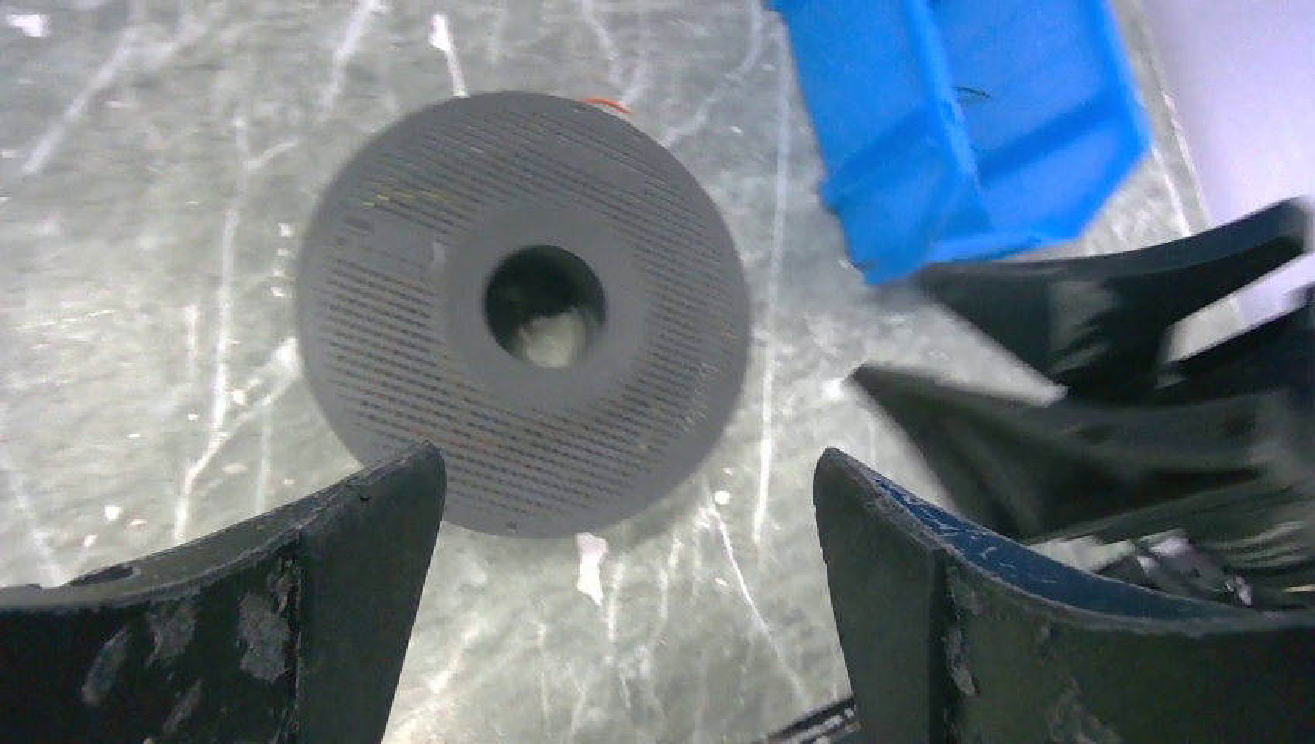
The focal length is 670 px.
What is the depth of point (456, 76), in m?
0.36
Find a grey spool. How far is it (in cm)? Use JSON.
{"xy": [509, 216], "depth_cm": 29.3}
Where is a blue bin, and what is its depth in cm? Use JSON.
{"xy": [974, 104], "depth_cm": 45.1}
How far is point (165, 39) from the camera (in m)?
0.32
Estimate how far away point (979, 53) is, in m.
0.45
